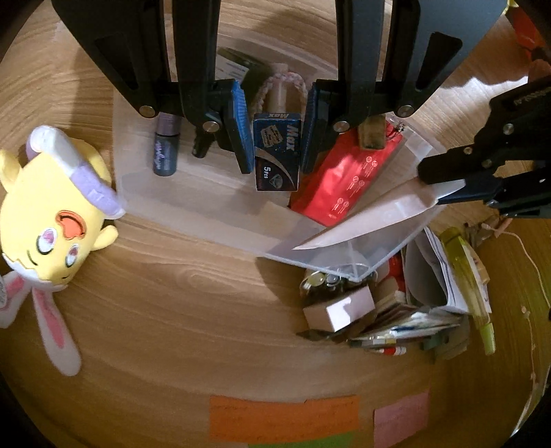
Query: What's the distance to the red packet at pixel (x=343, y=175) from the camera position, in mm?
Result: 192
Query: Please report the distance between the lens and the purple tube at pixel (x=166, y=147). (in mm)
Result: 167
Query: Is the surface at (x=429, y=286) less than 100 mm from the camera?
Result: nope
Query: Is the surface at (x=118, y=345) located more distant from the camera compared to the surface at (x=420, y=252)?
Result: nope
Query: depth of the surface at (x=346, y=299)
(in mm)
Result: 241
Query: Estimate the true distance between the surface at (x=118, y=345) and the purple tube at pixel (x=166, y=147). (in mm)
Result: 236
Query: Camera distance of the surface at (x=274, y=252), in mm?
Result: 197
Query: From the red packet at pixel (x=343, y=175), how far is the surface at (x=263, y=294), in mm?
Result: 199
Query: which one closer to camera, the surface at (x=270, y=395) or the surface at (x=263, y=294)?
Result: surface at (x=270, y=395)
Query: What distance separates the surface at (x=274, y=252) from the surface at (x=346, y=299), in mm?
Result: 119
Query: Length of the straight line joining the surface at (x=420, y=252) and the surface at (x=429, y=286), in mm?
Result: 53
